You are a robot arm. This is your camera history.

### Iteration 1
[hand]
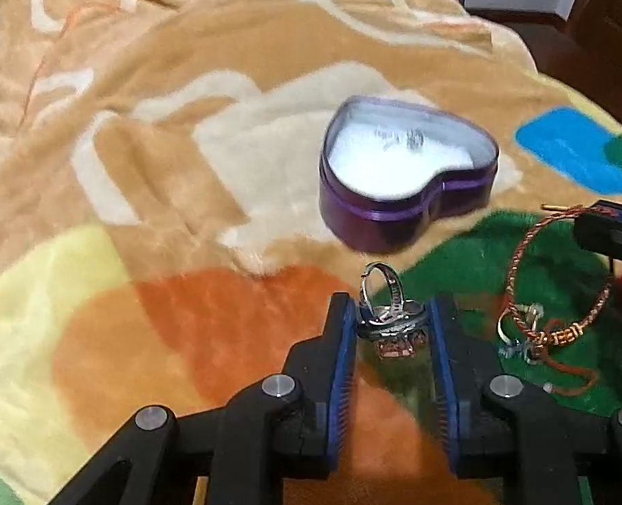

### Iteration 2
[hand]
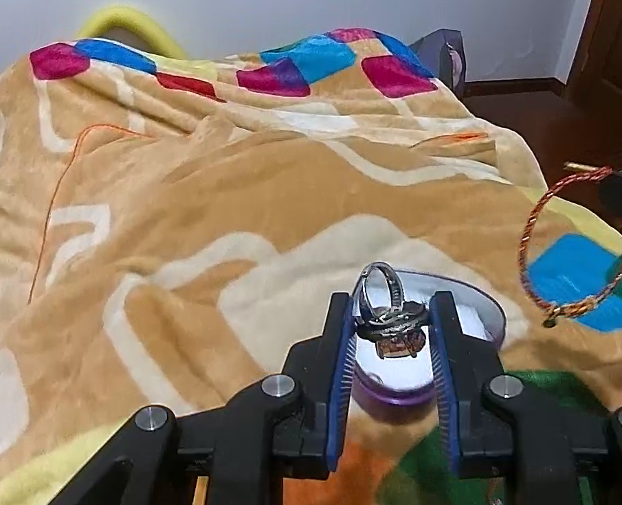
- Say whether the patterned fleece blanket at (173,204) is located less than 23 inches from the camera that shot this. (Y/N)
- Y.
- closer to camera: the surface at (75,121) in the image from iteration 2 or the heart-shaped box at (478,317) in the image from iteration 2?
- The heart-shaped box at (478,317) in the image from iteration 2.
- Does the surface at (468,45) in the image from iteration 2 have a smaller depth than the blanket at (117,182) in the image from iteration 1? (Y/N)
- N.
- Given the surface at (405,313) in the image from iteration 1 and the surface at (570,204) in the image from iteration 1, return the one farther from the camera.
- The surface at (570,204) in the image from iteration 1.
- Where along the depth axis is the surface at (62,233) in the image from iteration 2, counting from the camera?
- 15.5 inches.
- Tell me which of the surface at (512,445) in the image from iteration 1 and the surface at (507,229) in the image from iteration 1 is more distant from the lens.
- The surface at (507,229) in the image from iteration 1.
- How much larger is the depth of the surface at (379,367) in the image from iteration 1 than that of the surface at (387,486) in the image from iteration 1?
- 1.5 inches.
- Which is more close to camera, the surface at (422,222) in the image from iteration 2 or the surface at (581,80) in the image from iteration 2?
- The surface at (422,222) in the image from iteration 2.
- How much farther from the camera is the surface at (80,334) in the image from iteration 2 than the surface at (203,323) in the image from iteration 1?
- 4.4 inches.
